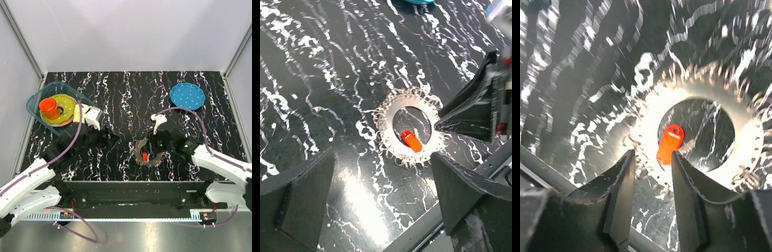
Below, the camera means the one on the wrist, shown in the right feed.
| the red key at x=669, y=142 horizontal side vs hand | right |
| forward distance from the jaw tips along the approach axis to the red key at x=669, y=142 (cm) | 5.7 |
